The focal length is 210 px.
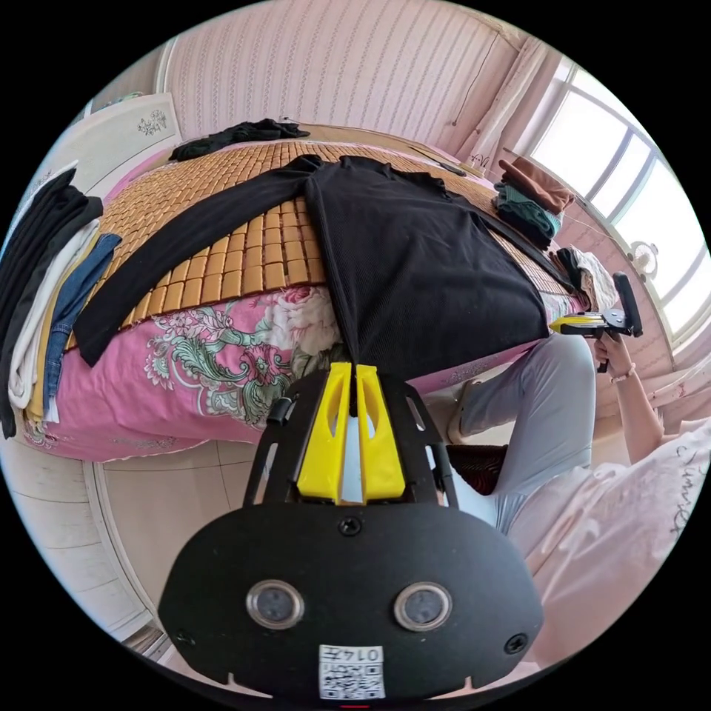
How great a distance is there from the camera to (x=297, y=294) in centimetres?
22.0

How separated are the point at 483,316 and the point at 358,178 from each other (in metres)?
0.461

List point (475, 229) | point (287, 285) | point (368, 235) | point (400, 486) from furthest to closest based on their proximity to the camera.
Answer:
1. point (475, 229)
2. point (368, 235)
3. point (287, 285)
4. point (400, 486)

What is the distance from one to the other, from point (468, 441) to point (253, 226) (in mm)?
941

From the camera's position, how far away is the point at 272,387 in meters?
0.192

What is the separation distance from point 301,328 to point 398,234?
0.240m

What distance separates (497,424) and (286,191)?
87.4 centimetres

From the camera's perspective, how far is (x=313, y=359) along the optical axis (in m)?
0.204

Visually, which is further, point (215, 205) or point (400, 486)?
point (215, 205)

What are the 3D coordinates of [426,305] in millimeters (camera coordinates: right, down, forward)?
(88, -74, 255)

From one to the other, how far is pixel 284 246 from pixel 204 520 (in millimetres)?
855

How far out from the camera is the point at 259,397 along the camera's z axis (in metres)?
0.191

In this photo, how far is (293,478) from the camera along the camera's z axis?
62mm

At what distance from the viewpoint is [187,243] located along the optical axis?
210 millimetres

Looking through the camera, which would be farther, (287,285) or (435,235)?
(435,235)

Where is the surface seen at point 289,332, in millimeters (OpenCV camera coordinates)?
(-69, -31, 202)

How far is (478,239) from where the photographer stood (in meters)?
0.383

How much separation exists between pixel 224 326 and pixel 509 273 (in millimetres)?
510

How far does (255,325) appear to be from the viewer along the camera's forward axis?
198 millimetres

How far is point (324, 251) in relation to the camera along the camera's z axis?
0.798ft

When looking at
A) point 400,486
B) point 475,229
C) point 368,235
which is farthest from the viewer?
point 475,229

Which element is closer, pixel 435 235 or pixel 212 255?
pixel 212 255

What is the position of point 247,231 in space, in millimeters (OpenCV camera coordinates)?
(-170, -201, 256)
